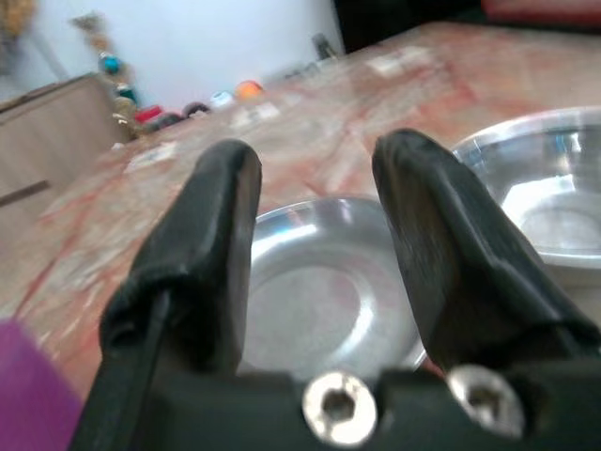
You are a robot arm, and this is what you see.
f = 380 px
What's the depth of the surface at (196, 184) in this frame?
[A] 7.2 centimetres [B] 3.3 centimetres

[A] 7.2 centimetres

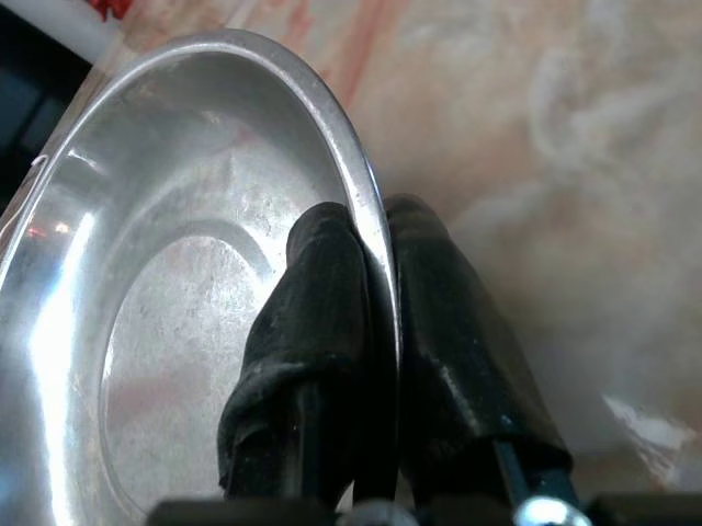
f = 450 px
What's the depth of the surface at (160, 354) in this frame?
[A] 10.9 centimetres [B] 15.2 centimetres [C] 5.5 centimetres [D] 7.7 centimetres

[B] 15.2 centimetres

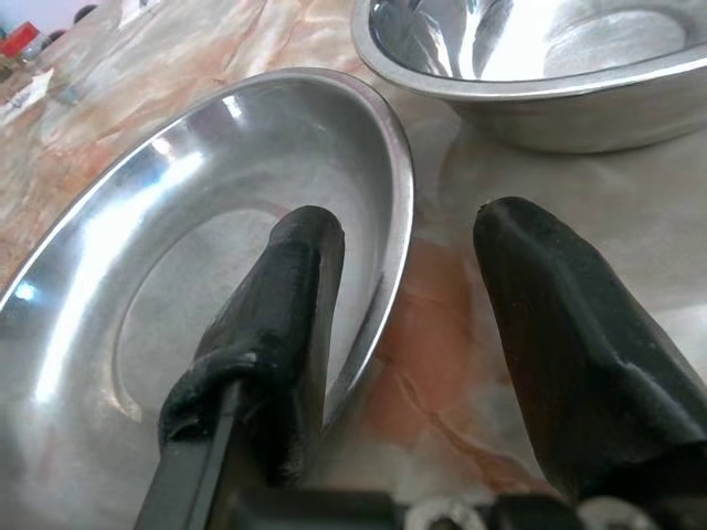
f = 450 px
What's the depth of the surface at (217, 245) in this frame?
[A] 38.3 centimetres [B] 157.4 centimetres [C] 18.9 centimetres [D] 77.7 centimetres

[C] 18.9 centimetres

